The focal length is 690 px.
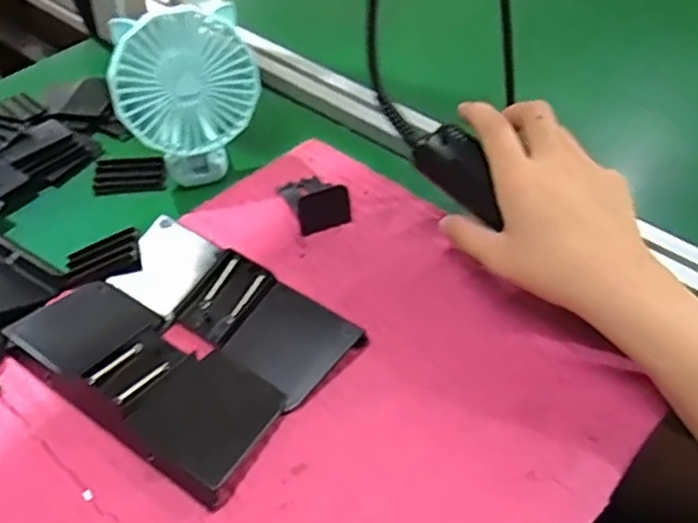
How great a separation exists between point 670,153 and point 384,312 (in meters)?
1.097

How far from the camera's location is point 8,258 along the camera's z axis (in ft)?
1.487

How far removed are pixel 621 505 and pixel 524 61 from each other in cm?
81.5

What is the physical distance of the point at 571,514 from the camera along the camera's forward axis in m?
0.363

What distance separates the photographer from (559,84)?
4.436ft

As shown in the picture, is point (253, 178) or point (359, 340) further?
point (253, 178)

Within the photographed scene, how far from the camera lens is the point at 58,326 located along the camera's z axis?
0.404 meters

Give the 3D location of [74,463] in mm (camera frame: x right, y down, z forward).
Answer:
(-147, 108, 363)

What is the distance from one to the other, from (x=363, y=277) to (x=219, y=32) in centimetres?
19.4

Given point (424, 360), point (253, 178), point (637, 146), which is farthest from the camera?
point (637, 146)

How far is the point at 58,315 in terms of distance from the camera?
0.414 metres

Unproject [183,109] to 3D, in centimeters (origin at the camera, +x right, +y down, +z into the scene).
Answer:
(-11.6, -10.7, 48.2)

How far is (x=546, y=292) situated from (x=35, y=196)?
1.220 feet

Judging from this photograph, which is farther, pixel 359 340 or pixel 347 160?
pixel 347 160

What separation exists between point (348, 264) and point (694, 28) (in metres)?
0.859

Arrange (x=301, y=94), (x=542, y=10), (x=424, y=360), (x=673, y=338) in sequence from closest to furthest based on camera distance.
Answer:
(x=673, y=338)
(x=424, y=360)
(x=301, y=94)
(x=542, y=10)

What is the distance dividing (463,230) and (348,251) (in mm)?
82

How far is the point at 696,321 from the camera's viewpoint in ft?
1.235

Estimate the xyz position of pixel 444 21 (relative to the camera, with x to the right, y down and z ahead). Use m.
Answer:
(0.199, -0.501, 1.460)

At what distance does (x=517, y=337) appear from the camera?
43.3cm

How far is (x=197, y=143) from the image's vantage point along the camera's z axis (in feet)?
1.637

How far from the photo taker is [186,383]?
0.390 m

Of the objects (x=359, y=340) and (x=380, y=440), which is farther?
(x=359, y=340)
